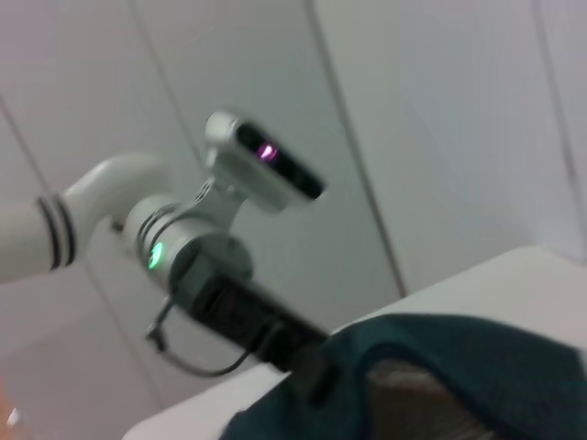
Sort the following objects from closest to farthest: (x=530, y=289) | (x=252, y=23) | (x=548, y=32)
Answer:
(x=548, y=32) → (x=530, y=289) → (x=252, y=23)

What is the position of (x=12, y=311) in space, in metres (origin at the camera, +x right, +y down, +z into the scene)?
(-0.613, 0.191, 1.197)

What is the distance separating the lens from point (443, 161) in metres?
0.737

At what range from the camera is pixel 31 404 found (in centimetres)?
125.8

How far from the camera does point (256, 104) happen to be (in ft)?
3.980

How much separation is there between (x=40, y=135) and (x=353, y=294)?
31.37 inches

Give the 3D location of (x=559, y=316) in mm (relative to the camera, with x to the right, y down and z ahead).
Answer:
(261, 96, 563)

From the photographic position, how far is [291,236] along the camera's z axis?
1.276 meters

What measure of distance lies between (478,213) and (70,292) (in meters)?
0.879

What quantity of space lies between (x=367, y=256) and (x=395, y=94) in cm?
60.6

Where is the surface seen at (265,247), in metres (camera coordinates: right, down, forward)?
(-0.079, 0.061, 1.278)

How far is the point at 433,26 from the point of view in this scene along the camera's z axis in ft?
2.026

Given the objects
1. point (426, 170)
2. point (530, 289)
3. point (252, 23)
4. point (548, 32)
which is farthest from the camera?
point (252, 23)

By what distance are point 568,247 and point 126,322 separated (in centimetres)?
92.9

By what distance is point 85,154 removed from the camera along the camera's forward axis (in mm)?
1240

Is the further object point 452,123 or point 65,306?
point 65,306

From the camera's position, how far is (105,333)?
1.223 metres

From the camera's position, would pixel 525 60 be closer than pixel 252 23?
Yes

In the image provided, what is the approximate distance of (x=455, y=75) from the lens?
0.619 metres

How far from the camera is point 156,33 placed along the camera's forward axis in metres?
1.160

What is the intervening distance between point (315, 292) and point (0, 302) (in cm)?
68.9

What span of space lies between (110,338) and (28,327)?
0.171 meters

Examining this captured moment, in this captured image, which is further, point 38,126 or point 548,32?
point 38,126
